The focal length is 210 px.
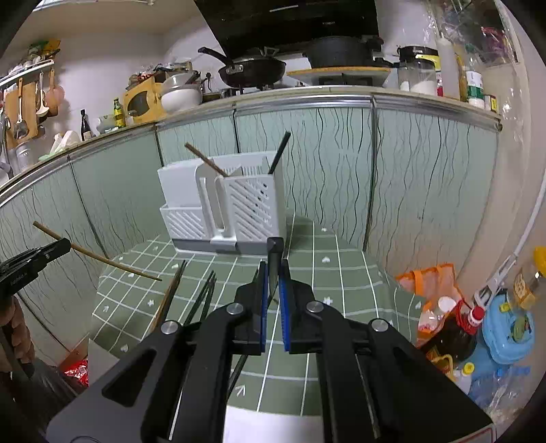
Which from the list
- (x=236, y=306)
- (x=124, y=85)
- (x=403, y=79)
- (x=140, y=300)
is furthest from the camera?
(x=124, y=85)

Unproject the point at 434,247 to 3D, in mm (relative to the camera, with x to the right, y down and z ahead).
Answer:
(559, 100, 550)

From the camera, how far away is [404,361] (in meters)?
0.05

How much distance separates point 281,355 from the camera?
0.22 m

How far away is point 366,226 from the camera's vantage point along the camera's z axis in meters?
0.64

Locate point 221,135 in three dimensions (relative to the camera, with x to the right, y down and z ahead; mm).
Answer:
(-178, -299, 703)

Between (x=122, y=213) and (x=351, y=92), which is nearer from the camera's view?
(x=351, y=92)

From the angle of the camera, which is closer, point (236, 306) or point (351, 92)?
point (236, 306)

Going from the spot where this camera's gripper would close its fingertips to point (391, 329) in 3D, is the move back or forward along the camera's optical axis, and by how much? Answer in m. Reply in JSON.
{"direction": "back", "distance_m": 0.067}

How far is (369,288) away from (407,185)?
0.39 m

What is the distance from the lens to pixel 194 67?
1164mm

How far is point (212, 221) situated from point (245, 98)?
46.3 cm

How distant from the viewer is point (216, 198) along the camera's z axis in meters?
0.35

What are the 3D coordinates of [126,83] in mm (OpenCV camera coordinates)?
(-1018, -945, 983)

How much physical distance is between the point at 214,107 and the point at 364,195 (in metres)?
0.59

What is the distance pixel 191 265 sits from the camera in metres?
0.39

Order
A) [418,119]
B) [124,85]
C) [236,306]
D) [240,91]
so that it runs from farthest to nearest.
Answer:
[124,85] → [240,91] → [418,119] → [236,306]

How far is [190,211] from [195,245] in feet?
0.27

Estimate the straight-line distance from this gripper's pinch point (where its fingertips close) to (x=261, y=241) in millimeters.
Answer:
243

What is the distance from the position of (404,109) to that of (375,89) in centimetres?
9.8

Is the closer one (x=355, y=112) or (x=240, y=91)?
(x=355, y=112)

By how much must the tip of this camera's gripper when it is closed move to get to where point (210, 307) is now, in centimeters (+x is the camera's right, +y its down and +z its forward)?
(-9.6, 10.4, 16.7)

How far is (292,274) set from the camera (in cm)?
35.2

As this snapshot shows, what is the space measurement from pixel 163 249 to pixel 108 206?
1.579ft

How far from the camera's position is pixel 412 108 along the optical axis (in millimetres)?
409

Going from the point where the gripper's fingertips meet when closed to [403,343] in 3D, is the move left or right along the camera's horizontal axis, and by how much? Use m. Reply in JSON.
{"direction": "right", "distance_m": 0.047}

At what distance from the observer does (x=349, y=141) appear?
546 mm
